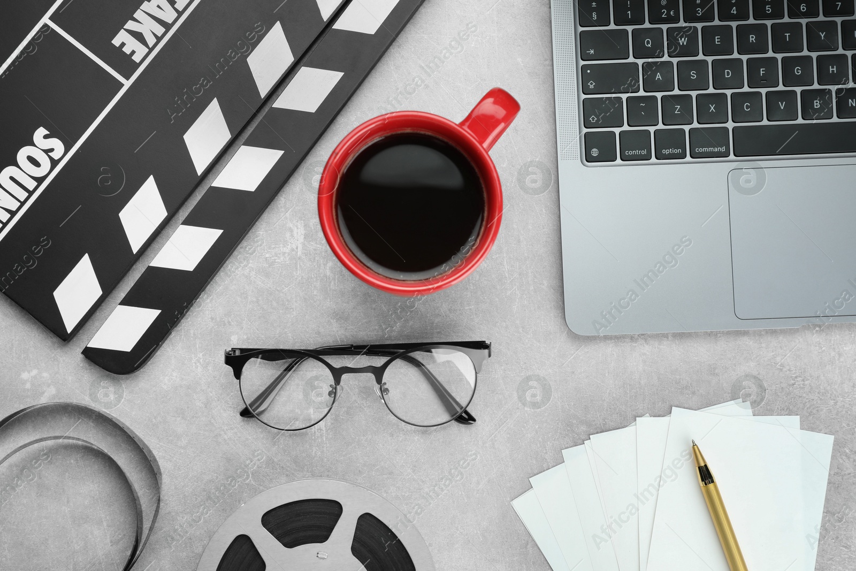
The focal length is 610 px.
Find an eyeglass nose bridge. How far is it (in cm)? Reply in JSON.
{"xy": [358, 371], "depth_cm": 34.0}
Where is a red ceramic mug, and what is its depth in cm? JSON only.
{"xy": [450, 134], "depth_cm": 28.8}
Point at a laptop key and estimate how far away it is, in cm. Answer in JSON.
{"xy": [610, 78], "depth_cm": 32.9}
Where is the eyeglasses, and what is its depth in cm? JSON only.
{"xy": [397, 382], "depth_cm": 34.1}
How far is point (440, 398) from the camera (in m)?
0.34
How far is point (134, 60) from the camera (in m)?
0.34
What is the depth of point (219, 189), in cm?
34.5
